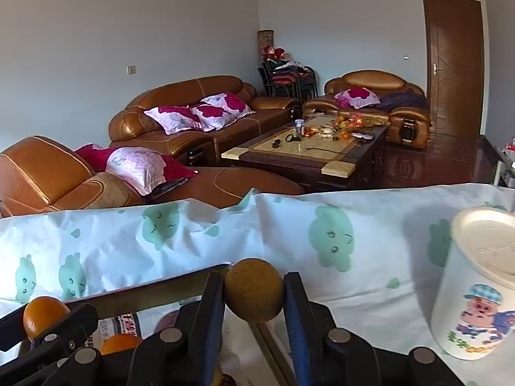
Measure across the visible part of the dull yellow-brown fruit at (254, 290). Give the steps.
Physical span ≈ 2.6 cm
Edge pixels: (254, 258), (254, 322)
Apparent span = 322 − 258 = 64 px
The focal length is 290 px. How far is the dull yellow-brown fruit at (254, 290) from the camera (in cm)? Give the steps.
Distance from the camera = focal length × physical span / apparent span = 290 × 2.6 / 64 = 11.8 cm
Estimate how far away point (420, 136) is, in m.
2.684
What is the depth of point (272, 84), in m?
3.842
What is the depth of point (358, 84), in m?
3.367
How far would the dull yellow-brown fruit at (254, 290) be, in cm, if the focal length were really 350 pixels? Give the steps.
Distance from the camera = focal length × physical span / apparent span = 350 × 2.6 / 64 = 14.2 cm
